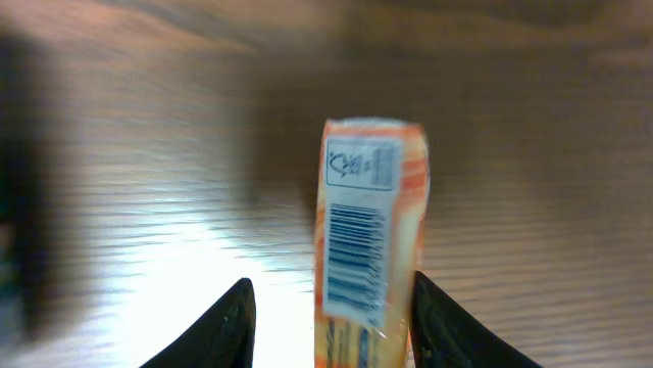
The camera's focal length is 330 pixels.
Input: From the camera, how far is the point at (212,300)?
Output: 13.1 centimeters
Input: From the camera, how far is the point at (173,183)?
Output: 12.2 centimeters
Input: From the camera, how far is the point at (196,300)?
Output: 13.0 centimeters
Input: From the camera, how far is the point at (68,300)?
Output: 12.3 centimeters
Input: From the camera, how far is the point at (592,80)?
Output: 14.1 centimeters
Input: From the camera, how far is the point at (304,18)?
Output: 12.1 centimeters
